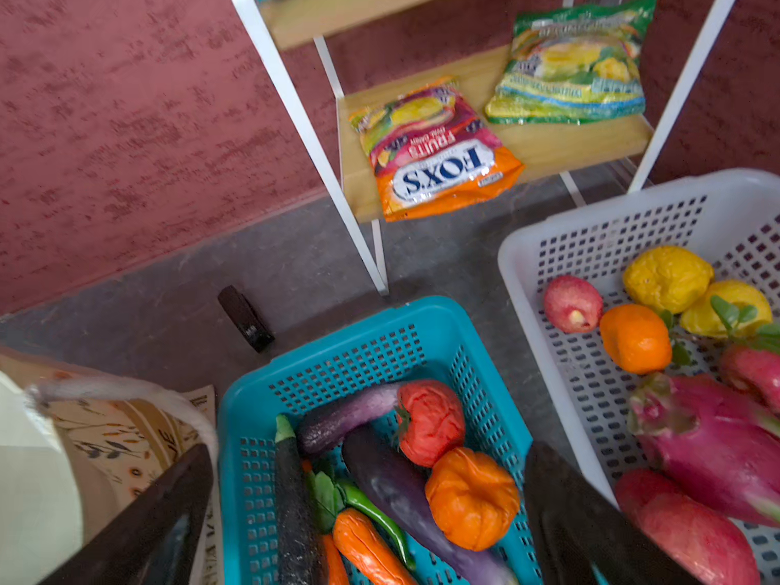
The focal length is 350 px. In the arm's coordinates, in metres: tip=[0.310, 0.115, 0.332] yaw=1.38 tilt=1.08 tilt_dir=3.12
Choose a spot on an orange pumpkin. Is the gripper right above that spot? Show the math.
Orange pumpkin: pixel (471, 496)
Going straight down, the gripper lands at: (445, 498)
Offset right in the picture ~ 0.020 m
Offset up in the picture ~ 0.001 m
Picture right, in the arm's axes = (cos(yaw), sin(yaw)) = (cos(1.38), sin(1.38)) = (0.190, 0.982)
Picture up, in the arm's axes = (-sin(yaw), cos(yaw)) = (-0.982, 0.190)
Move = offset right * picture right + offset up * picture up = 0.020 * (0.190, 0.982) + 0.001 * (-0.982, 0.190) = (0.003, 0.020) m
Target = tip + move = (0.310, 0.115) + (0.003, 0.020) = (0.313, 0.135) m
Distance to move = sqrt(0.003**2 + 0.020**2) = 0.02022 m
Lined up (within 0.02 m)? 0.02022 >= 0.02, so no
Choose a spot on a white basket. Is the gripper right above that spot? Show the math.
White basket: pixel (570, 218)
Going straight down, the gripper lands at: (445, 498)
Offset right in the picture ~ 0.157 m
Offset up in the picture ~ 0.223 m
Picture right, in the arm's axes = (cos(yaw), sin(yaw)) = (cos(1.38), sin(1.38)) = (0.190, 0.982)
Picture up, in the arm's axes = (-sin(yaw), cos(yaw)) = (-0.982, 0.190)
Move = offset right * picture right + offset up * picture up = 0.157 * (0.190, 0.982) + 0.223 * (-0.982, 0.190) = (-0.189, 0.197) m
Target = tip + move = (0.310, 0.115) + (-0.189, 0.197) = (0.121, 0.312) m
Distance to move = sqrt((-0.189)**2 + 0.197**2) = 0.273 m
Lined up (within 0.02 m)? 0.273 >= 0.02, so no
